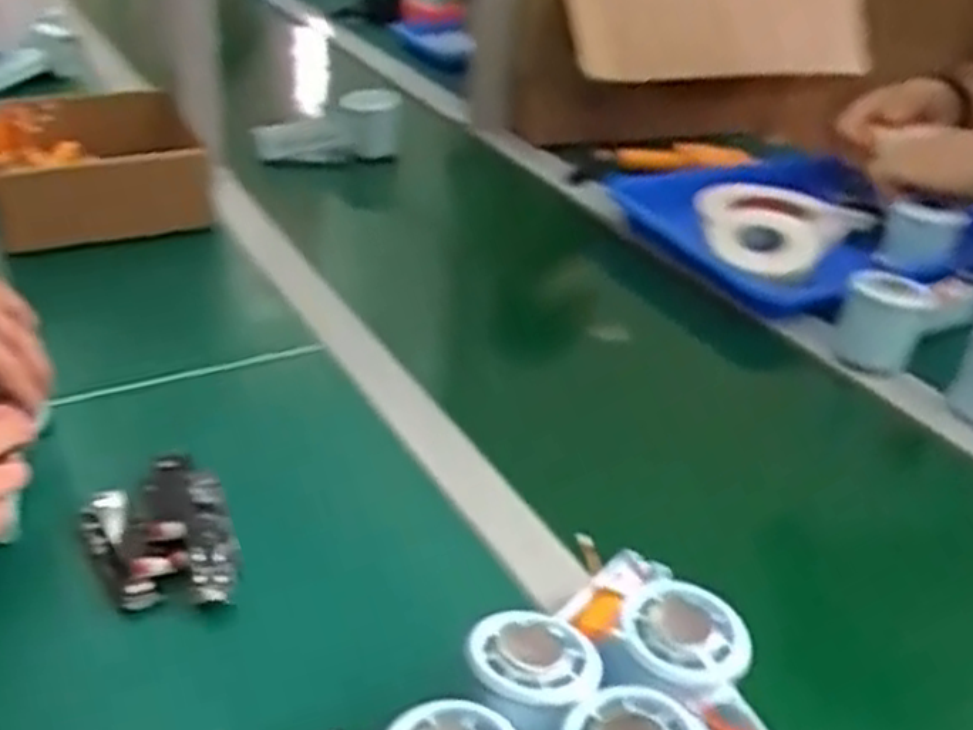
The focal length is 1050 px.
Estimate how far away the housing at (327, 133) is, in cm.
110.7
